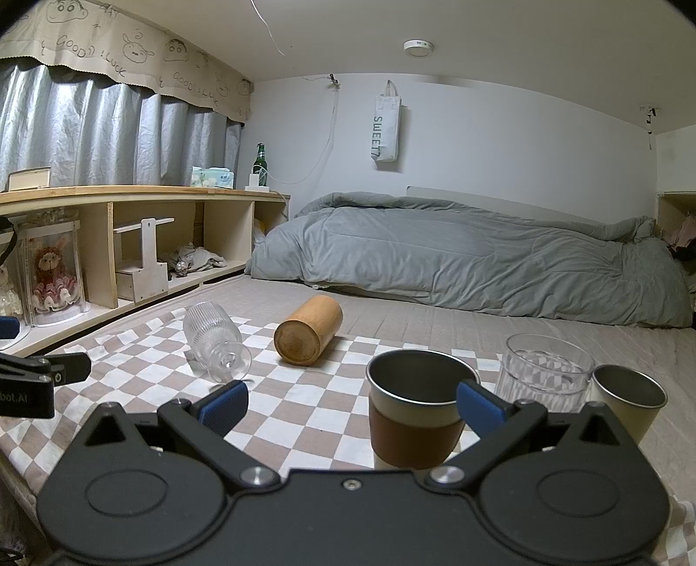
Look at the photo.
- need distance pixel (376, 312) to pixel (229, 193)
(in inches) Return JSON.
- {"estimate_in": 26.2}
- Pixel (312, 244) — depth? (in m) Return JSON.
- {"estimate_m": 1.154}
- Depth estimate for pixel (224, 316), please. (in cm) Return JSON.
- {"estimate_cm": 42.7}
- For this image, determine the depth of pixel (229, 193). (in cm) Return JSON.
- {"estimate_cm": 104.6}
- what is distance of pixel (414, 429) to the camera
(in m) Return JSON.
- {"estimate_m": 0.208}
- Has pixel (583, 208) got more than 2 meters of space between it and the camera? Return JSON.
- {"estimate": false}
